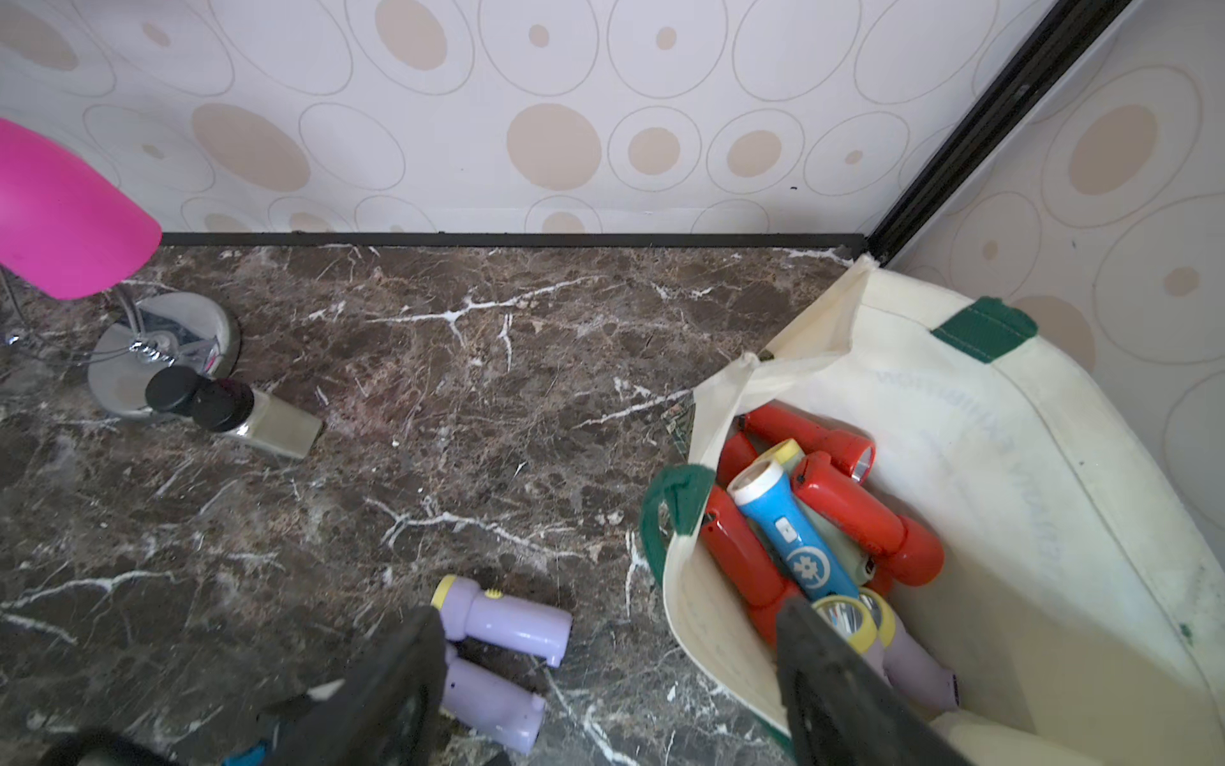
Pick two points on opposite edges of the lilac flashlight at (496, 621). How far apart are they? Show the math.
Real size ≈ 11.9 cm
Edge pixels: (432, 600), (566, 645)
Size in pixels = √((566 - 432)² + (645 - 600)²) = 141 px
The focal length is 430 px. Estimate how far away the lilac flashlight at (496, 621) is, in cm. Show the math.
Depth = focal length · real size / size in pixels = 430 · 11.9 / 141 = 36.3 cm
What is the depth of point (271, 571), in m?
0.410
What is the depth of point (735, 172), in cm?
50.0
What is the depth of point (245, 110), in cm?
43.6
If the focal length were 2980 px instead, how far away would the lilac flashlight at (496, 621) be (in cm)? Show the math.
Depth = focal length · real size / size in pixels = 2980 · 11.9 / 141 = 251.5 cm
